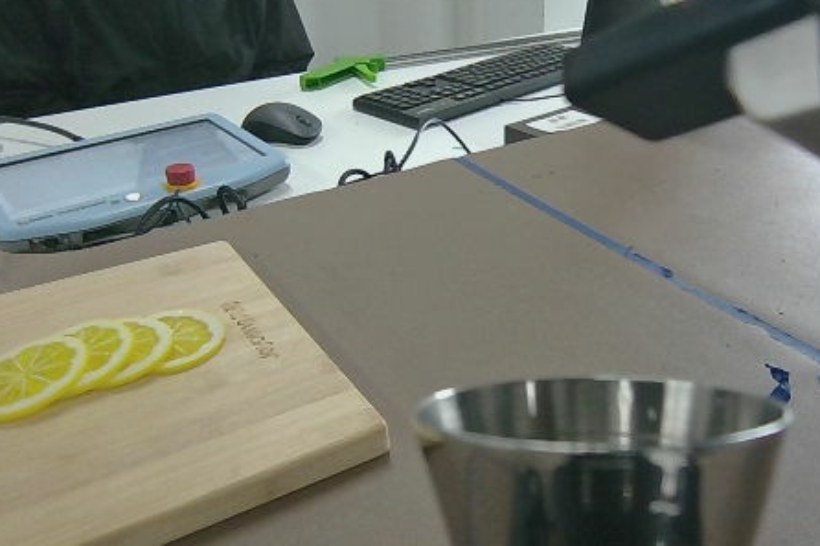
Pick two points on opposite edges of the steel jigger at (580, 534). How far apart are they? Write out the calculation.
True span ≈ 5.5 cm
Opposite edges: (449, 534), (756, 534)
Span in pixels = 756 − 449 = 307 px
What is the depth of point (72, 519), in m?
0.349
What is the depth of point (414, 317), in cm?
52.5
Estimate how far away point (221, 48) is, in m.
1.535
